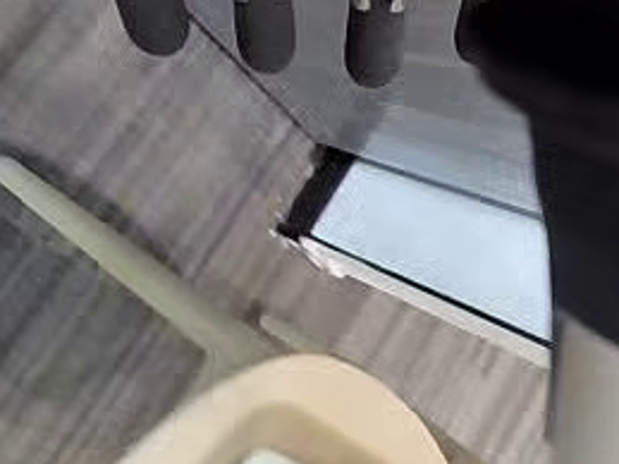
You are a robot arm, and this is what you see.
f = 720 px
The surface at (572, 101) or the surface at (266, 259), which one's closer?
The surface at (572, 101).
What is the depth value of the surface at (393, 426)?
0.463 metres.
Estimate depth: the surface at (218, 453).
0.365 metres.
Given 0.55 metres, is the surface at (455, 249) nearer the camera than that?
No.
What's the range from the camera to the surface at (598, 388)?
0.067 metres.
